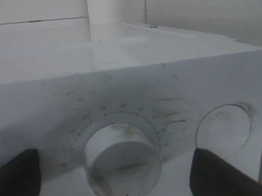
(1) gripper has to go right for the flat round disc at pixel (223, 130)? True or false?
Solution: True
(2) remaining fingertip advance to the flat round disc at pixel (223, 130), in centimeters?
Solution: 2.6 centimeters
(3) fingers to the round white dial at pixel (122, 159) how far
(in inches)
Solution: 0.3 inches
